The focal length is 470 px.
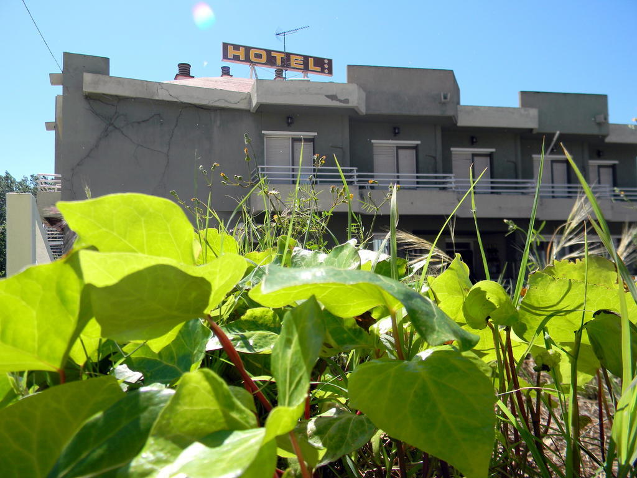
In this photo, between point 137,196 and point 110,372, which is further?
point 110,372

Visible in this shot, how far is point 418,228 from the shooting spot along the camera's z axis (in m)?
10.1

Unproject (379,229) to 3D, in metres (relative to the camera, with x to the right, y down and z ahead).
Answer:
(1.20, -0.18, 9.23)

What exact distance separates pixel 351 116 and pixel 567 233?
925 centimetres

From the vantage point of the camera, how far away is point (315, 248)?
76 centimetres

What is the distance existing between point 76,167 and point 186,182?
76.1 inches

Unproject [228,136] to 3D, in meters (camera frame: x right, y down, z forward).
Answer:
(-1.75, -2.00, 9.11)

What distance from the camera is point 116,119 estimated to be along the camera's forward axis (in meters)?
8.73

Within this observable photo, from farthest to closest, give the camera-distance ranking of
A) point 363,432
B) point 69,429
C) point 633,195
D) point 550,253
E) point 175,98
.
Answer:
1. point 633,195
2. point 175,98
3. point 550,253
4. point 363,432
5. point 69,429

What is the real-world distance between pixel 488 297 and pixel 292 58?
1593 cm

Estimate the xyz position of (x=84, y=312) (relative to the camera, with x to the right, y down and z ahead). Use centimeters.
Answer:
(-11, 3, 21)

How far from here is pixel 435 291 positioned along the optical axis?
0.39m

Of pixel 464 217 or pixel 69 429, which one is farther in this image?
pixel 464 217

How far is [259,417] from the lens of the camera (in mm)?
387

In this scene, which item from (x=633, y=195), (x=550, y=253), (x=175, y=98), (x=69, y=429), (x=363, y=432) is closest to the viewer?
(x=69, y=429)

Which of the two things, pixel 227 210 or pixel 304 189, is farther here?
pixel 227 210

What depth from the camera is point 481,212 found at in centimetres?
995

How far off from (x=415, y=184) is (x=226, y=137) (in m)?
4.16

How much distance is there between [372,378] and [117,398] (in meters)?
0.13

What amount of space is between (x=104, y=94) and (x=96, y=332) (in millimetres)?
9521

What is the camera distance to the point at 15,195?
23.7 inches

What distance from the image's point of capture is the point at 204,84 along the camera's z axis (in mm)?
12352

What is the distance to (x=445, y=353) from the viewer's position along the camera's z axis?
0.86ft
